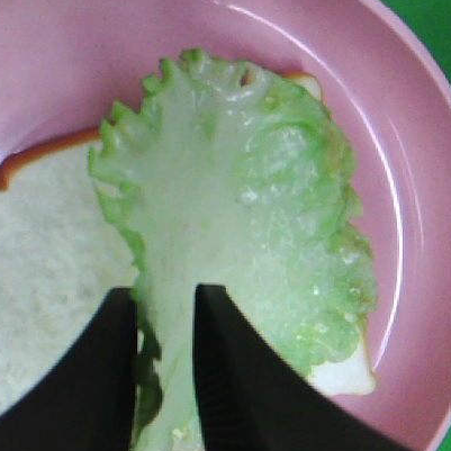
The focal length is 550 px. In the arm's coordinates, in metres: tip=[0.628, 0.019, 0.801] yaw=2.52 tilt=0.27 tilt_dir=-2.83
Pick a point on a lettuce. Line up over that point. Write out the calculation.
Lettuce: at (244, 215)
Going straight down, the gripper lands at: (137, 268)
Error right in the picture ~ 0.026 m
Error up in the picture ~ 0.019 m
Picture right, in the arm's axes = (cos(yaw), sin(yaw)) = (cos(2.52), sin(2.52)) = (-0.813, 0.582)
Picture up, in the arm's axes = (-sin(yaw), cos(yaw)) = (-0.582, -0.813)
Move = error right * picture right + error up * picture up = 0.026 * (-0.813, 0.582) + 0.019 * (-0.582, -0.813) = (-0.032, 0.000) m
New position = tip + move = (0.628, 0.019) + (-0.032, 0.000) = (0.596, 0.019) m
Distance to move = sqrt((-0.032)**2 + 0.000**2) = 0.032 m
Lined up before the move (within 0.02 m)? 0.032 >= 0.02, so no
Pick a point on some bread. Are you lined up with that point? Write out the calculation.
Bread: at (18, 295)
Going straight down, the gripper lands at: (137, 268)
Error right in the picture ~ -0.033 m
Error up in the picture ~ -0.007 m
Picture right, in the arm's axes = (cos(yaw), sin(yaw)) = (cos(2.52), sin(2.52)) = (-0.813, 0.582)
Picture up, in the arm's axes = (-sin(yaw), cos(yaw)) = (-0.582, -0.813)
Move = error right * picture right + error up * picture up = -0.033 * (-0.813, 0.582) + (-0.007) * (-0.582, -0.813) = (0.031, -0.014) m
New position = tip + move = (0.628, 0.019) + (0.031, -0.014) = (0.659, 0.005) m
Distance to move = sqrt(0.031**2 + (-0.014)**2) = 0.034 m
Lined up (within 0.02 m)? 0.034 >= 0.02, so no
